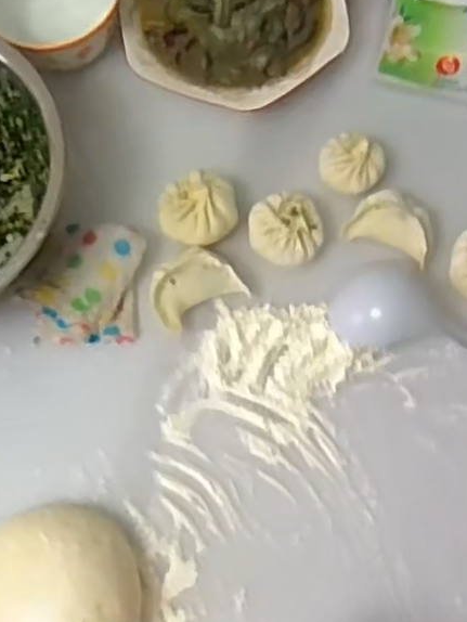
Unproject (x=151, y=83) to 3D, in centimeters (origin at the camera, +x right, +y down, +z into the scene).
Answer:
(-7.2, -20.1, 72.5)

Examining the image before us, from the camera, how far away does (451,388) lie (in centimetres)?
65.3

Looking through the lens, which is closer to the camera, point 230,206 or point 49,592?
point 49,592

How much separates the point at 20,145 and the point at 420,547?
47.9 centimetres

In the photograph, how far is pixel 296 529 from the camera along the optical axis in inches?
24.28

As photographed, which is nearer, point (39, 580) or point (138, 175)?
point (39, 580)

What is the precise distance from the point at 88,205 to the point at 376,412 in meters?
0.299

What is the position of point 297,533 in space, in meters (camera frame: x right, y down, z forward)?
(0.050, 0.174, 0.615)

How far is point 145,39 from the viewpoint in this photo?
0.740 metres

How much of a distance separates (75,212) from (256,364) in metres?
0.201

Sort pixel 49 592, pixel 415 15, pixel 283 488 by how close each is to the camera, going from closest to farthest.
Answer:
pixel 49 592, pixel 283 488, pixel 415 15

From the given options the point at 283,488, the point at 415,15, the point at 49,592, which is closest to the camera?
the point at 49,592

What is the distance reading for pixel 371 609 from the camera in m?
0.596

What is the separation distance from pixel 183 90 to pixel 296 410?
0.302 meters

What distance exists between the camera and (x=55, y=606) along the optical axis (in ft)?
1.797

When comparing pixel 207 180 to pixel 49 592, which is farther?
pixel 207 180

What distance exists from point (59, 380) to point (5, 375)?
0.044 m

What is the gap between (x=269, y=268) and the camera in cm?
68.5

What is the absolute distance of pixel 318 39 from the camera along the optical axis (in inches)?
28.99

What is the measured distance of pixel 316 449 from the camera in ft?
2.093

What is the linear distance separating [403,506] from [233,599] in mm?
150

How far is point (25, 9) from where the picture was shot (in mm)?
761

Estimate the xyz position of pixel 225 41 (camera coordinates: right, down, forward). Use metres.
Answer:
(-0.006, -0.243, 0.736)
